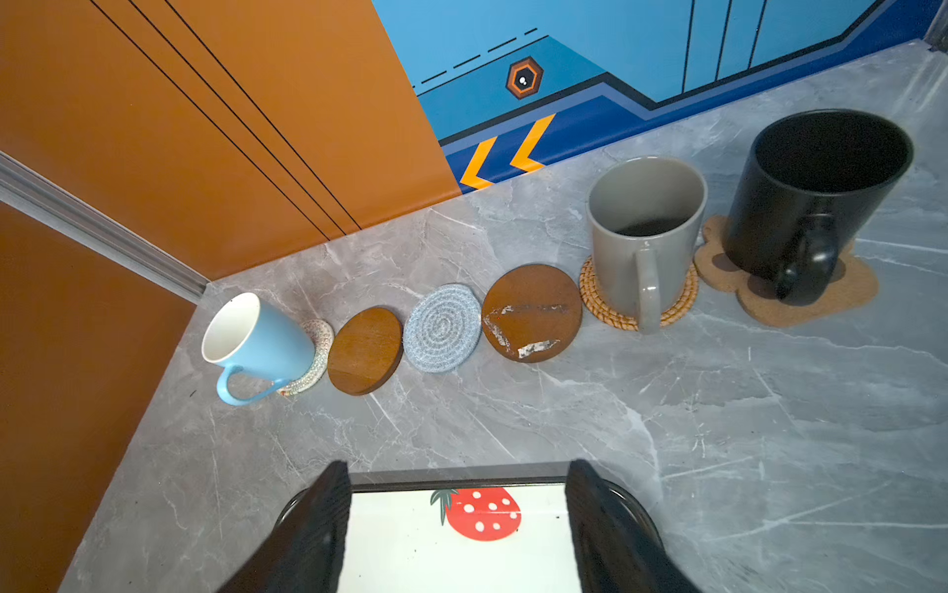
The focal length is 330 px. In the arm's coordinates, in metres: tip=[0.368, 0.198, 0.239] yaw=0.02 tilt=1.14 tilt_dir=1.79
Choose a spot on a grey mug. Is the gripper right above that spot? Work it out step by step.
Grey mug: at (647, 202)
Where the gripper would land: (572, 518)
Error right in the image ≈ 0.115 m
Error up in the image ≈ 0.206 m
Image right, in the arm's axes = (cos(yaw), sin(yaw)) = (cos(0.02), sin(0.02)) = (1.000, 0.020)
Image up, in the arm's axes = (-sin(yaw), cos(yaw)) = (-0.020, 1.000)
Move = error right × image right + error up × image up = 0.115 × (1.000, 0.020) + 0.206 × (-0.020, 1.000) = (0.111, 0.208) m
New position = tip + move = (0.368, 0.198) + (0.111, 0.208) = (0.479, 0.406) m
Length of the move = √(0.111² + 0.208²) = 0.236 m
Lined up (within 0.02 m)? 0.236 ≥ 0.02, so no
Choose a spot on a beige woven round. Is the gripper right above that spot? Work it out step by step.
Beige woven round: at (600, 310)
Where the gripper would land: (572, 518)
Error right in the image ≈ 0.061 m
Error up in the image ≈ 0.164 m
Image right, in the arm's axes = (cos(yaw), sin(yaw)) = (cos(0.02), sin(0.02)) = (1.000, 0.020)
Image up, in the arm's axes = (-sin(yaw), cos(yaw)) = (-0.020, 1.000)
Move = error right × image right + error up × image up = 0.061 × (1.000, 0.020) + 0.164 × (-0.020, 1.000) = (0.058, 0.165) m
New position = tip + move = (0.368, 0.198) + (0.058, 0.165) = (0.426, 0.363) m
Length of the move = √(0.058² + 0.165²) = 0.175 m
Lined up (within 0.02 m)? 0.175 ≥ 0.02, so no
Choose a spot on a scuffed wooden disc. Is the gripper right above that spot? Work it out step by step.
Scuffed wooden disc: at (531, 312)
Where the gripper would land: (572, 518)
Error right in the image ≈ -0.007 m
Error up in the image ≈ 0.174 m
Image right, in the arm's axes = (cos(yaw), sin(yaw)) = (cos(0.02), sin(0.02)) = (1.000, 0.020)
Image up, in the arm's axes = (-sin(yaw), cos(yaw)) = (-0.020, 1.000)
Move = error right × image right + error up × image up = -0.007 × (1.000, 0.020) + 0.174 × (-0.020, 1.000) = (-0.010, 0.174) m
New position = tip + move = (0.368, 0.198) + (-0.010, 0.174) = (0.358, 0.372) m
Length of the move = √((-0.010)² + 0.174²) = 0.174 m
Lined up (within 0.02 m)? 0.174 ≥ 0.02, so no
